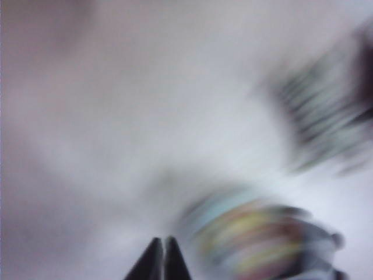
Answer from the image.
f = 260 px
- In the photo, does the light-blue-headed doll at 262,242 appear to the left of the hand? Yes or no?
- no
- How far away along the pointing direction is the light-blue-headed doll at 262,242 from the gripper fingertips?
- about 1.9 cm
